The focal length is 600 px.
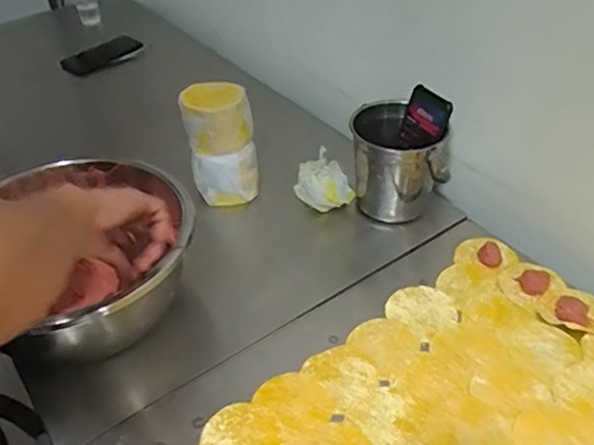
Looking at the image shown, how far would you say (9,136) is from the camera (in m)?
1.48

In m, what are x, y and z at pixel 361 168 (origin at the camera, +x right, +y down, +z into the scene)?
(0.090, -0.076, 0.832)

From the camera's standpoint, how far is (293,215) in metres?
0.90

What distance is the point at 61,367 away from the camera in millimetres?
663

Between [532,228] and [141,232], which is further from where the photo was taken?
[532,228]

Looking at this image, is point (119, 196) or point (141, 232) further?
point (141, 232)

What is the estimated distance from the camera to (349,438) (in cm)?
60.2

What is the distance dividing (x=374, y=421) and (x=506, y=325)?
206 millimetres

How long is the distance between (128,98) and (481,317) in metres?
1.21

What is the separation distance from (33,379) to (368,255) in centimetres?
44.2

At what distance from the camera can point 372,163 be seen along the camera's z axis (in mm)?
807

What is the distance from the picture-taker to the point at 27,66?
1.40 metres

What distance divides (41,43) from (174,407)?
3.539 feet

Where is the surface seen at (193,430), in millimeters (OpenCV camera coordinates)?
(-105, 212, 609)

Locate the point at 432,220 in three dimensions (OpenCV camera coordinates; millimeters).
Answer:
(195, -3, 850)

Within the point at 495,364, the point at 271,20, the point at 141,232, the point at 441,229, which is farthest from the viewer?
the point at 271,20

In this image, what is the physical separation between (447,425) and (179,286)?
35.1 centimetres

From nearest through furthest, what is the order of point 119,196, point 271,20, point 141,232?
point 119,196
point 141,232
point 271,20

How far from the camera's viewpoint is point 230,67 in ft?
5.31

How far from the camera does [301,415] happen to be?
24.41 inches

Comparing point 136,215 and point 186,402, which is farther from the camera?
point 186,402

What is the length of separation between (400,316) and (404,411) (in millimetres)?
126

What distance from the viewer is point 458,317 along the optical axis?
70.9 centimetres
